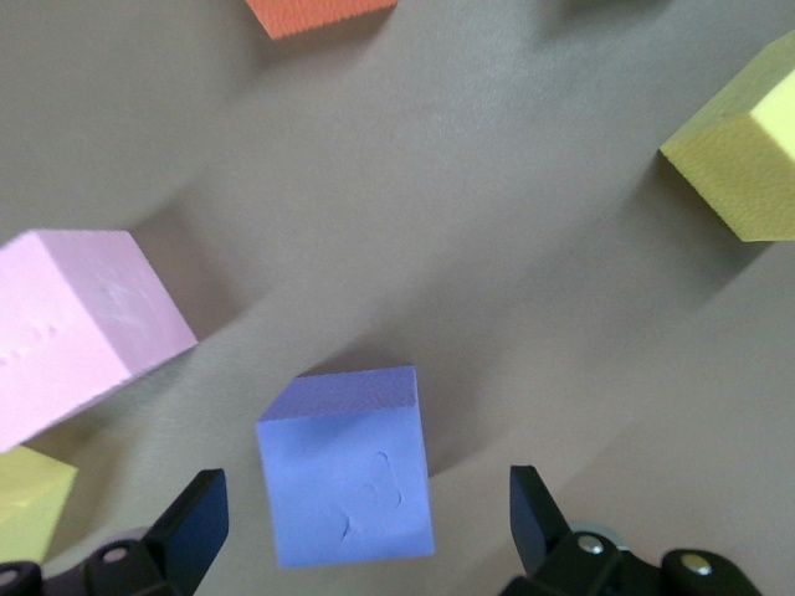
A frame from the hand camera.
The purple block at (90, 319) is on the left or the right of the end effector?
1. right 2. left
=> 2.
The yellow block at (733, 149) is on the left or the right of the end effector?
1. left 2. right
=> 2.
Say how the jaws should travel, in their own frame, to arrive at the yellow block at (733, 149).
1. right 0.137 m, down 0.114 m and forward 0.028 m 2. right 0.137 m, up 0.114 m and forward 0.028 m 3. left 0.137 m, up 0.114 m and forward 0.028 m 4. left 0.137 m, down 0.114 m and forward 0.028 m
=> 2.
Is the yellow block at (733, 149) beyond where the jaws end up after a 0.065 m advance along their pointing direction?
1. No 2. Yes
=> 1.
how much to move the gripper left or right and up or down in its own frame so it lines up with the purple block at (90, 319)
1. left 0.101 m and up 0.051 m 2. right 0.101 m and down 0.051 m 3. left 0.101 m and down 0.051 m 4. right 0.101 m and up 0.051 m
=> 1.
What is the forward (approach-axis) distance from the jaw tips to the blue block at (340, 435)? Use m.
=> 0.005 m
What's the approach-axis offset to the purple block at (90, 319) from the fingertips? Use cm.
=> 1.5 cm
